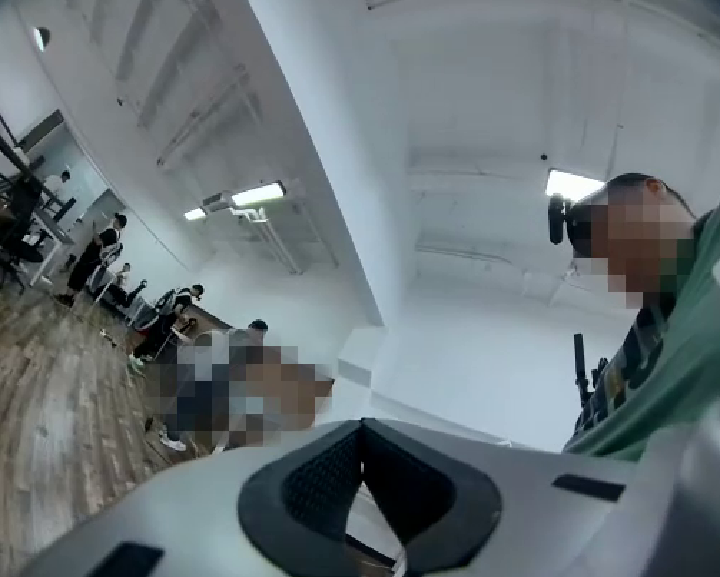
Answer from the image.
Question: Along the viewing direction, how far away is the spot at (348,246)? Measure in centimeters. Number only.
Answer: 158.1

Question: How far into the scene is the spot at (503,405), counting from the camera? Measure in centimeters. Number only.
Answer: 162.1

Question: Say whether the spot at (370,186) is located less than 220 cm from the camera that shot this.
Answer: Yes.

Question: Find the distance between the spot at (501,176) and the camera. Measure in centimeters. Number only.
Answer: 161.9

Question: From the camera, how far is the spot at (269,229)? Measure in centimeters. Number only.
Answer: 313.7

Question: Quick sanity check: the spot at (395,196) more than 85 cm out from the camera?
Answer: Yes.

